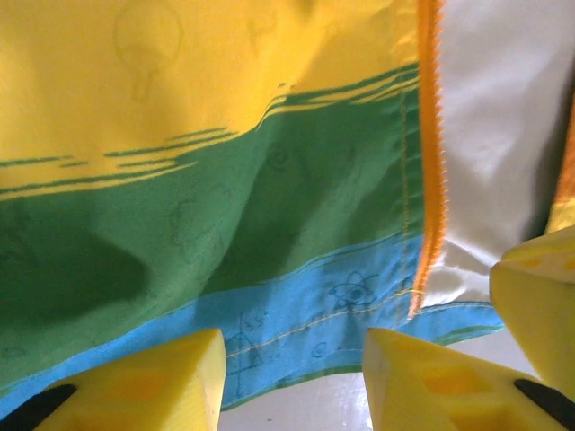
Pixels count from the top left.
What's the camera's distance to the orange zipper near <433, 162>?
0.123 metres

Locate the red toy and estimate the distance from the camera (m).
no red toy in view

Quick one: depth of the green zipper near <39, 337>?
no green zipper in this image

